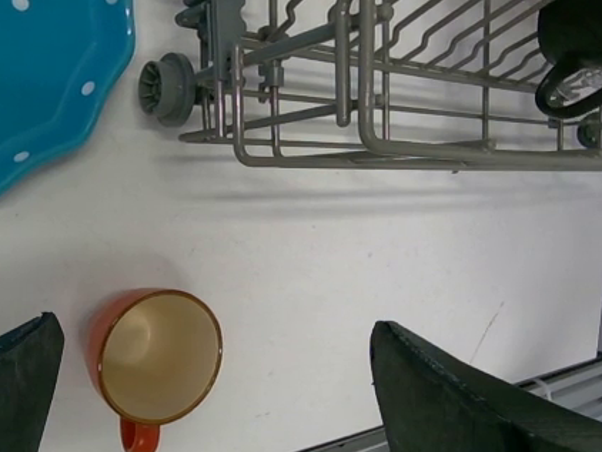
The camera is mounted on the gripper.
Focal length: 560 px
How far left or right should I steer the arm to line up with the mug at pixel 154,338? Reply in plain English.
4.0 cm to the left, approximately.

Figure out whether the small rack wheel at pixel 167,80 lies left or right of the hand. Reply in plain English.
Left for the small rack wheel at pixel 167,80.

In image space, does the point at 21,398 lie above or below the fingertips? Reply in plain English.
The point at 21,398 appears below the fingertips in the camera image.

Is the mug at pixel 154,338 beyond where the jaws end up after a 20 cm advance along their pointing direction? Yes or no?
No

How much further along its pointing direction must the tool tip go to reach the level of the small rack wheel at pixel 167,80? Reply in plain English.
15.6 cm in the pointing direction.

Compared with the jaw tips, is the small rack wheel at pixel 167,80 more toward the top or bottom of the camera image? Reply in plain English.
The small rack wheel at pixel 167,80 is closer to the top edge than the jaw tips.

